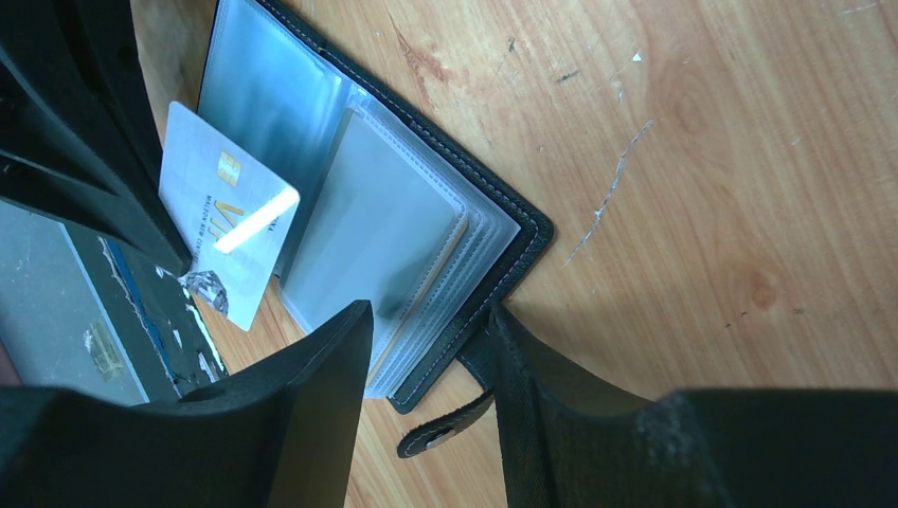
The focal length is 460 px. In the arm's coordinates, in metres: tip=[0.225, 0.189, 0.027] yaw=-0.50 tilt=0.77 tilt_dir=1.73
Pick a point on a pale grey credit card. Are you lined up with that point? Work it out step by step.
Pale grey credit card: at (229, 201)
Where the gripper would land if lowered straight down: (428, 310)
Gap right in the image ≈ -0.075 m
Gap up in the image ≈ 0.032 m
Image right, in the arm's axes = (cos(yaw), sin(yaw)) = (cos(-0.50), sin(-0.50)) = (0.878, -0.479)
Image up, in the arm's axes = (-sin(yaw), cos(yaw)) = (0.479, 0.878)
Move = gap right * image right + gap up * image up = -0.075 * (0.878, -0.479) + 0.032 * (0.479, 0.878) = (-0.051, 0.064) m
New position = tip + move = (0.225, 0.189) + (-0.051, 0.064) = (0.174, 0.253) m
Distance to move = sqrt((-0.051)^2 + 0.064^2) = 0.082 m
Lined up (within 0.02 m)? 0.082 >= 0.02, so no
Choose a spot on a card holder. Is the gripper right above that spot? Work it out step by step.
Card holder: at (285, 85)
Where the gripper would land if lowered straight down: (428, 310)
Gap right in the image ≈ -0.062 m
Gap up in the image ≈ 0.073 m
Image right, in the arm's axes = (cos(yaw), sin(yaw)) = (cos(-0.50), sin(-0.50)) = (0.878, -0.479)
Image up, in the arm's axes = (-sin(yaw), cos(yaw)) = (0.479, 0.878)
Move = gap right * image right + gap up * image up = -0.062 * (0.878, -0.479) + 0.073 * (0.479, 0.878) = (-0.019, 0.094) m
New position = tip + move = (0.225, 0.189) + (-0.019, 0.094) = (0.206, 0.283) m
Distance to move = sqrt((-0.019)^2 + 0.094^2) = 0.096 m
Lined up (within 0.02 m)? 0.096 >= 0.02, so no
